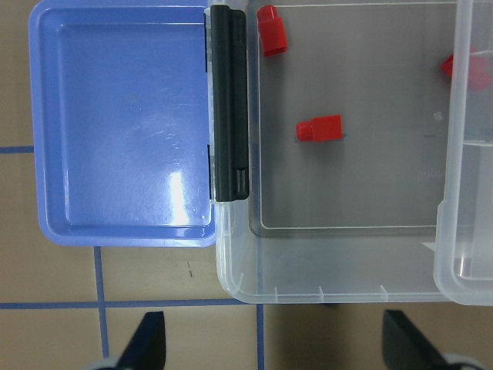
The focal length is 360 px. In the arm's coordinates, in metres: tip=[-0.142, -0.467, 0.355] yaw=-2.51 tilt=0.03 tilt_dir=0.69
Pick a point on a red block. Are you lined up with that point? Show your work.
Red block: at (320, 129)
Spot straight below the gripper: (264, 200)
Gap right in the image: about 0.074 m
Gap up in the image: about 0.098 m
Image right, in the arm's axes = (cos(yaw), sin(yaw)) = (cos(-2.51), sin(-2.51)) = (-0.807, -0.590)
Image up, in the arm's axes = (-sin(yaw), cos(yaw)) = (0.590, -0.807)
Move = gap right * image right + gap up * image up = 0.074 * (-0.807, -0.590) + 0.098 * (0.590, -0.807) = (-0.002, -0.123) m
Target = tip + move = (-0.142, -0.467) + (-0.002, -0.123) = (-0.144, -0.590) m
Length of the move = sqrt((-0.002)^2 + (-0.123)^2) = 0.123 m
Lined up (within 0.02 m)? 0.123 >= 0.02, so no
